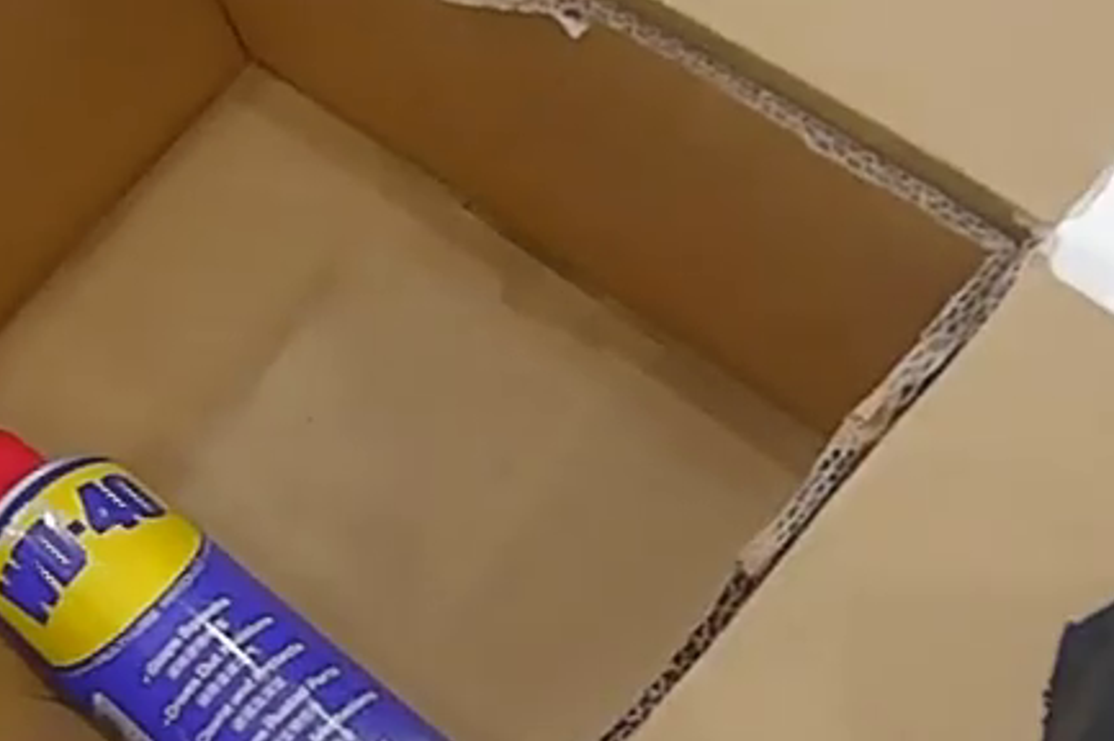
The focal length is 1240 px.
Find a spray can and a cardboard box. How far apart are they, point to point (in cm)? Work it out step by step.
Spray can: at (248, 716), depth ≈ 34.6 cm
Cardboard box: at (500, 75), depth ≈ 34.9 cm
Gap across the image ≈ 19.5 cm
Depth gap = 34.9 - 34.6 = 0.3 cm
Straight-line distance = sqrt(gap across the image^2 + depth gap^2) = sqrt(19.5^2 + 0.3^2) = 19.5 cm
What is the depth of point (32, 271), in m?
0.467
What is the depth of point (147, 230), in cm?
47.6
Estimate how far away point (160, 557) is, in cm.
37.2
